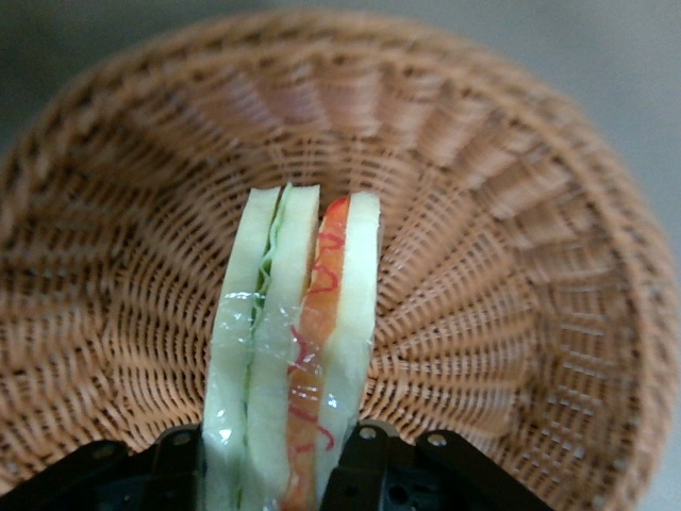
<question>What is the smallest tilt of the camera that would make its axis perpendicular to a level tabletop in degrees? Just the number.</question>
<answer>13</answer>
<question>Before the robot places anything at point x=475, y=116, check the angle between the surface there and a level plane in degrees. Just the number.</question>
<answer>59</answer>
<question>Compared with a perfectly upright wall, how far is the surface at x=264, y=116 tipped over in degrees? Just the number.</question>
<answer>31</answer>
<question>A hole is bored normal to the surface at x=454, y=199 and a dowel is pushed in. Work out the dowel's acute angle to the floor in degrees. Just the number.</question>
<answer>88</answer>
